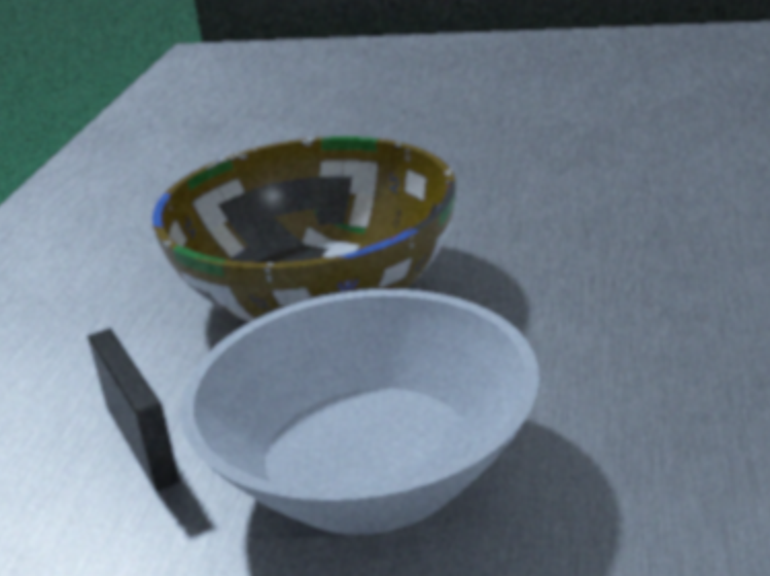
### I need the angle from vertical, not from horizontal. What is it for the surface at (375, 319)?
32°

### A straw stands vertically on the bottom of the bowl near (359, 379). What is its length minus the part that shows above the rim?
2.5 cm

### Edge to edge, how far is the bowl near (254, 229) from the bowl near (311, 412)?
0.9 cm

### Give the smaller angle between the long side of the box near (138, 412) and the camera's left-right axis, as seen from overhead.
61°

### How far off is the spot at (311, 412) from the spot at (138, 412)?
5.5 cm

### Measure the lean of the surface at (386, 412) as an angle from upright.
90°

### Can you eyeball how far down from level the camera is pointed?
30°

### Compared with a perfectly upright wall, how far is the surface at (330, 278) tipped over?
11°

